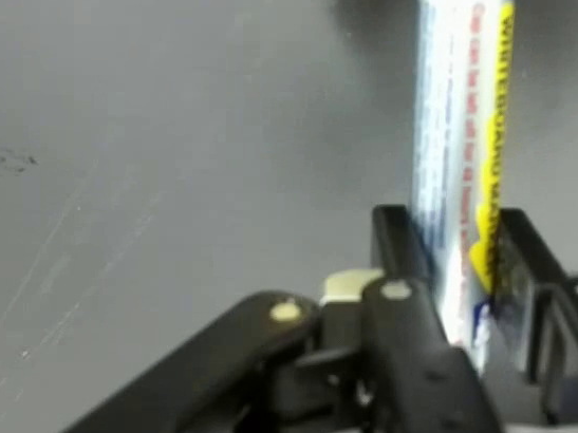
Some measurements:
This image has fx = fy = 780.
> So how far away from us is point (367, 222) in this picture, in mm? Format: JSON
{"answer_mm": 303}
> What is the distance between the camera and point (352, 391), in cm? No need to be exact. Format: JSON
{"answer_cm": 12}
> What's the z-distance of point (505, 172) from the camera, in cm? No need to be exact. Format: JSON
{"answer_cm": 29}
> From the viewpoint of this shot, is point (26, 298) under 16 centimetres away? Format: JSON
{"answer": false}
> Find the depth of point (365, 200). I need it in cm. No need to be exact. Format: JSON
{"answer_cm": 30}
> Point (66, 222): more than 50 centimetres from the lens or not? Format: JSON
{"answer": false}
